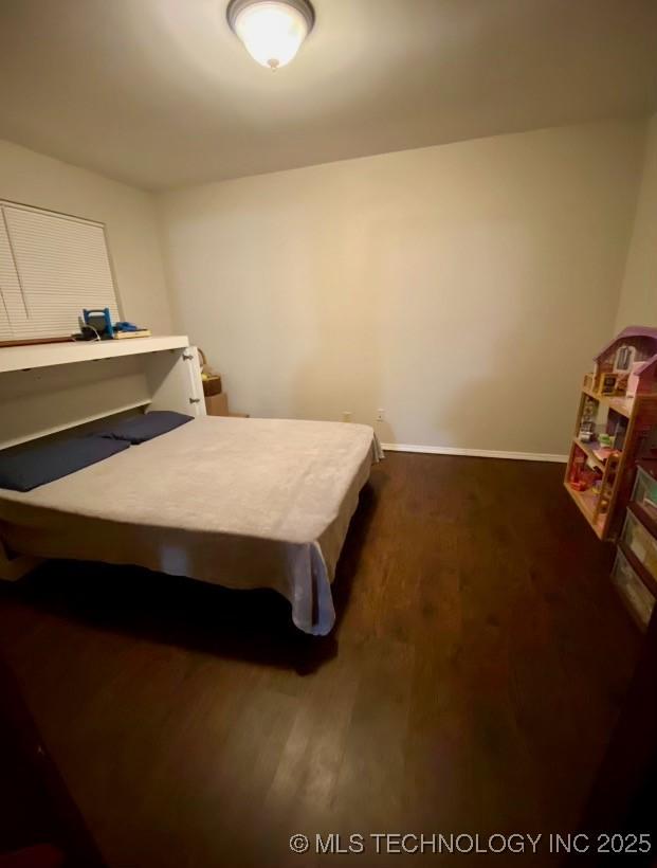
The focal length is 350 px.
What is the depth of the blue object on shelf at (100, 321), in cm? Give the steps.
Opposite edges: (102, 308), (102, 339)
Real size ≈ 24.3 cm
Apparent size = 339 − 308 = 31 px
Depth = focal length × real size ÷ apparent size = 350 × 24.3 ÷ 31 = 274.4 cm
